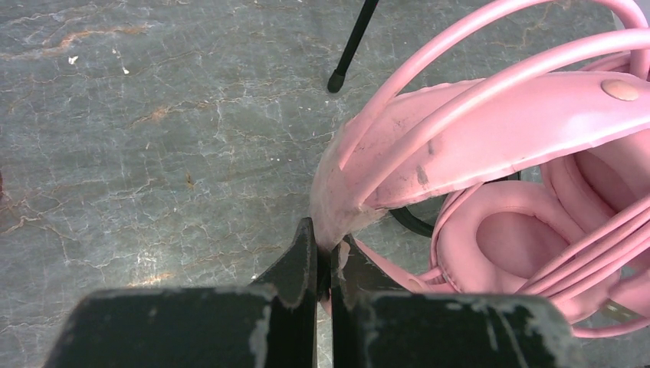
The distance from the camera to the spot at pixel (273, 121) is 39.1cm.
From the camera's viewpoint, the farther of the spot at pixel (578, 209) and the spot at pixel (592, 105) is the spot at pixel (578, 209).
The spot at pixel (273, 121) lies at a distance from the spot at pixel (132, 207) of about 17.3cm.
Between the spot at pixel (582, 47) and the spot at pixel (132, 207), the object deeper in the scene is the spot at pixel (132, 207).
